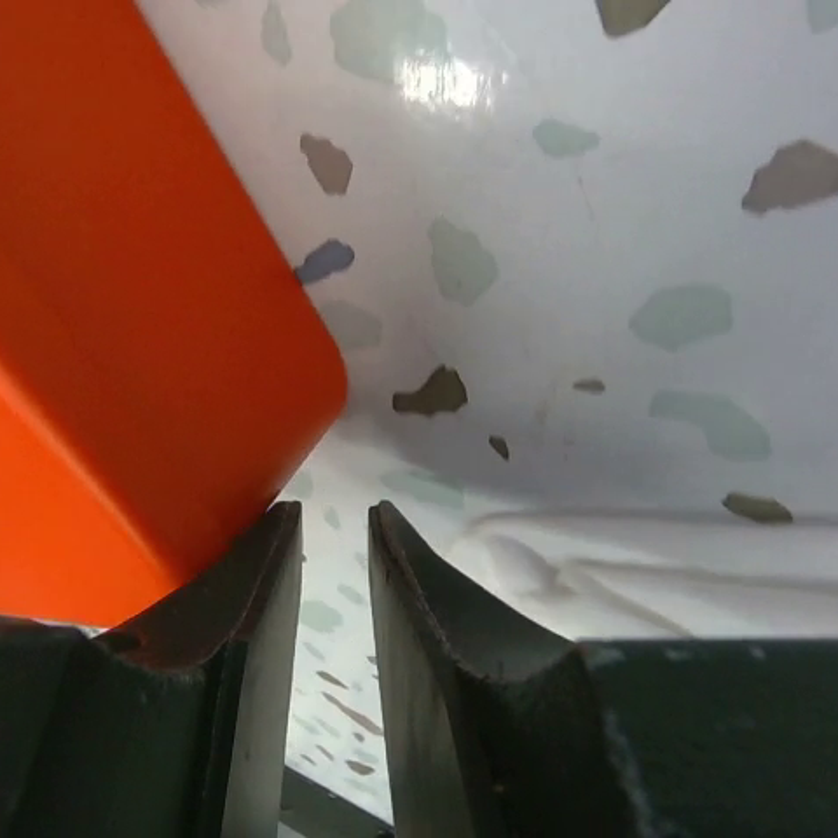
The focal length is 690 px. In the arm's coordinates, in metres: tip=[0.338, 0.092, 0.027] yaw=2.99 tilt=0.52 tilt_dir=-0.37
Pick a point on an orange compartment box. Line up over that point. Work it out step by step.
Orange compartment box: at (53, 365)
Where the gripper would land: (370, 456)
Offset right in the picture ~ -0.024 m
Offset up in the picture ~ 0.057 m
Picture right, in the arm's axes = (cos(yaw), sin(yaw)) = (cos(2.99), sin(2.99)) = (-0.989, 0.151)
Picture up, in the arm's axes = (-sin(yaw), cos(yaw)) = (-0.151, -0.989)
Move = offset right * picture right + offset up * picture up = -0.024 * (-0.989, 0.151) + 0.057 * (-0.151, -0.989) = (0.015, -0.060) m
New position = tip + move = (0.338, 0.092) + (0.015, -0.060) = (0.353, 0.032) m
Distance to move = sqrt(0.015**2 + (-0.060)**2) = 0.062 m
Lined up to begin with (within 0.02 m)? 0.062 >= 0.02, so no
